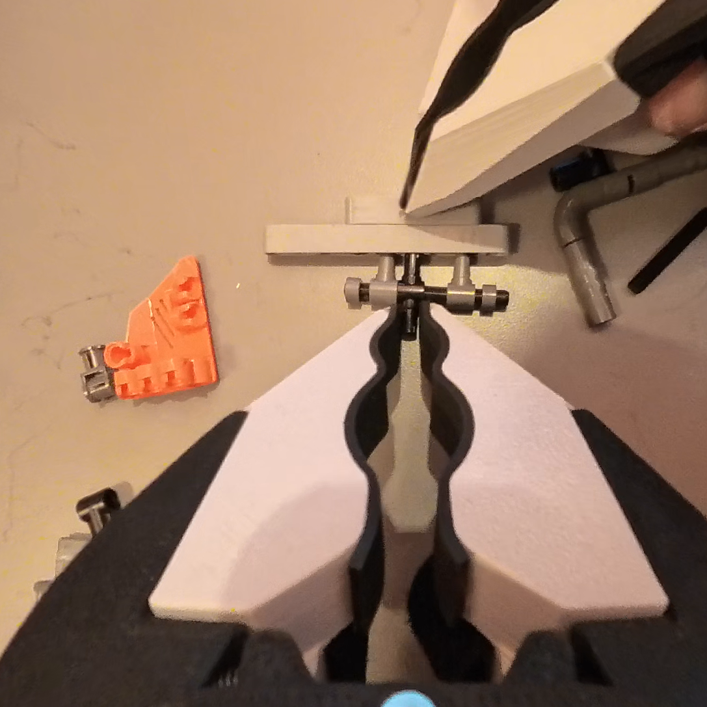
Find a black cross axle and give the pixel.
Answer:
[424, 294]

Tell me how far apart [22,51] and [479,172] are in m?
0.16

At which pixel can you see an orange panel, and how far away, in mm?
(167,334), 163 mm

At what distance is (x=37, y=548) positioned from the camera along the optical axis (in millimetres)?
164

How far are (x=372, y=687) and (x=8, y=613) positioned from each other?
15.6 cm

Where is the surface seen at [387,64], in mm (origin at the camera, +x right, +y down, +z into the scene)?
(12, -89, 163)

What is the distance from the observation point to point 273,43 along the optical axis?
0.17 m

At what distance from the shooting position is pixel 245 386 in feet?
0.52

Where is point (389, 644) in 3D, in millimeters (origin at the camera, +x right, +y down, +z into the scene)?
(11, 81, 144)

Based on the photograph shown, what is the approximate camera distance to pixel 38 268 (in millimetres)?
174

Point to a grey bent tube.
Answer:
[586, 253]

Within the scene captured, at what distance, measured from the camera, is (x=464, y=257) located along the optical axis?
0.15 m

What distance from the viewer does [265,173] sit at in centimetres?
16.6

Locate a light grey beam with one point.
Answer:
(390, 239)

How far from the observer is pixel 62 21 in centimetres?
18.2

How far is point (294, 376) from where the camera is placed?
10.6cm
